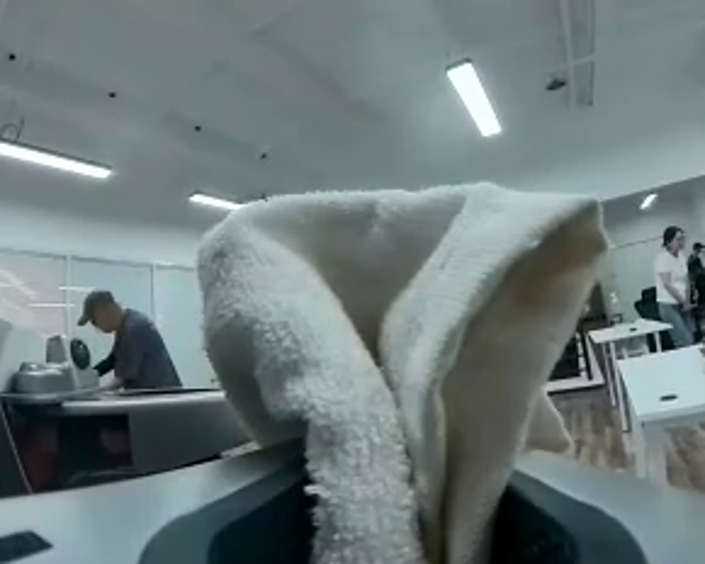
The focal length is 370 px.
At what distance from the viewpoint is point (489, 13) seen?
8.342 ft

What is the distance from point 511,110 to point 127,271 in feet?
16.864

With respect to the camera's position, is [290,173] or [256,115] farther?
[290,173]

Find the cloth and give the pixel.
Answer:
[392,361]

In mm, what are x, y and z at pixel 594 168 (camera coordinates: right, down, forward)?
(2833, -1318, 3644)

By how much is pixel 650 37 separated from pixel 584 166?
1.628 metres

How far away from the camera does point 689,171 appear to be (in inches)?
118.25

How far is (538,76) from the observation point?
3322 mm

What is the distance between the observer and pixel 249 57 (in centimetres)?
301.0

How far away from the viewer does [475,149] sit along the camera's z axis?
14.559ft

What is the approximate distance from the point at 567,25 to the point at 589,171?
6.072 ft

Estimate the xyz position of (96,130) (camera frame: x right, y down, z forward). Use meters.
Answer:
(-2.846, -1.602, 3.460)

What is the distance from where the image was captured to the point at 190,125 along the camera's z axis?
391.9cm

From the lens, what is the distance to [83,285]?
3800 millimetres

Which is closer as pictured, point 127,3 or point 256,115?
point 127,3

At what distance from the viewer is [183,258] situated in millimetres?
4922

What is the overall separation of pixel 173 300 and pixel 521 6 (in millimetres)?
5122

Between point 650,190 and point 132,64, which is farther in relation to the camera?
point 650,190
